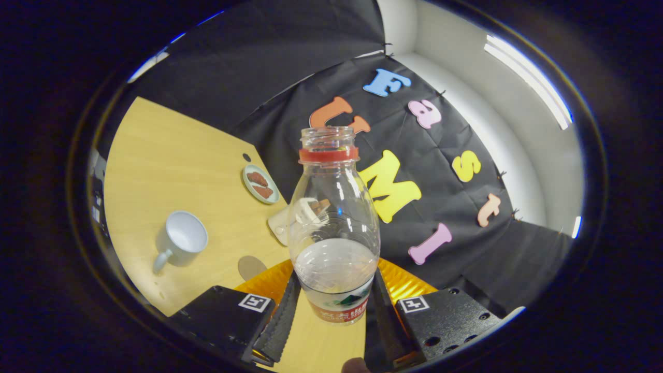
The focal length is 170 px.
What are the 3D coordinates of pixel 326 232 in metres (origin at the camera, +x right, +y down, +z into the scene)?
(-0.006, 0.024, 0.089)

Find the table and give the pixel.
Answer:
[171, 166]

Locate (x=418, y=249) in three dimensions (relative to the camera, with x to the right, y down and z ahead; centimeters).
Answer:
(47.0, 36.9, 84.0)

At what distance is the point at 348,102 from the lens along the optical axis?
0.960m

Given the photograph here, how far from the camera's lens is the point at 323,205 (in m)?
0.089

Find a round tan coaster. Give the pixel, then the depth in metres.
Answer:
(252, 267), 0.364 metres

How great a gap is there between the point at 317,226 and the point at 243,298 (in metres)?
0.066

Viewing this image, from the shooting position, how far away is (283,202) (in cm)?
81.9

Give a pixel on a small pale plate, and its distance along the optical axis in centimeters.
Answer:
(260, 183), 69.1 centimeters

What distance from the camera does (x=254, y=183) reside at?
65.3 cm

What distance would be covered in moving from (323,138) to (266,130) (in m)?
1.076

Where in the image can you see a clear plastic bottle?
(334, 228)

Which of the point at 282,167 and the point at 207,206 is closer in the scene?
the point at 207,206

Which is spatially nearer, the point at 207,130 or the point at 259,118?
the point at 207,130

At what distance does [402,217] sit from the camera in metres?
0.871

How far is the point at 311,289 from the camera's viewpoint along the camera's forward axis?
100 mm

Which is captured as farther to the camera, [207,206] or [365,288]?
[207,206]

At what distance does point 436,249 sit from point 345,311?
0.974 m

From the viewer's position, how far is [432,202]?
2.866 ft

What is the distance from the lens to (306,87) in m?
0.962

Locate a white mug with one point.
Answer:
[181,240]

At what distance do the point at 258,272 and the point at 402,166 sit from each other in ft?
2.929
